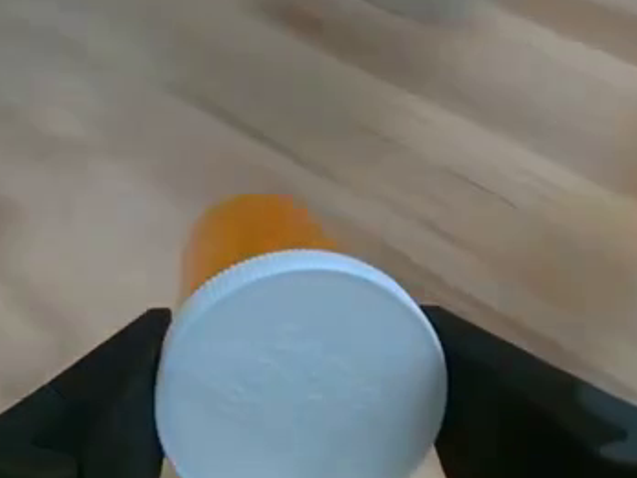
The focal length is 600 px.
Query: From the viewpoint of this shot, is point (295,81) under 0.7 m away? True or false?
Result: true
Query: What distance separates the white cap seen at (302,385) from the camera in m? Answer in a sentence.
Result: The range from the camera to the white cap seen at (302,385) is 0.09 m.
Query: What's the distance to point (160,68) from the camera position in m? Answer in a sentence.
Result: Looking through the camera, point (160,68) is about 0.28 m away.
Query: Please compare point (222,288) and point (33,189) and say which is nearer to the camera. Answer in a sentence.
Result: Of point (33,189) and point (222,288), the one nearer the lens is point (222,288).
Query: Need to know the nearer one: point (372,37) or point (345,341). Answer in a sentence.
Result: In the depth comparison of point (372,37) and point (345,341), the closer one is point (345,341).
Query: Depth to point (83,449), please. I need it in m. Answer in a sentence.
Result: From the look of it, point (83,449) is 0.06 m from the camera.
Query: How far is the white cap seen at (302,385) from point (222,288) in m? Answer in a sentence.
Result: As the crow flies, the white cap seen at (302,385) to point (222,288) is 0.02 m.
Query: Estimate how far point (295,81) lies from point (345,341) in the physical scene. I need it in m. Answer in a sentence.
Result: The distance from point (345,341) to point (295,81) is 0.20 m.
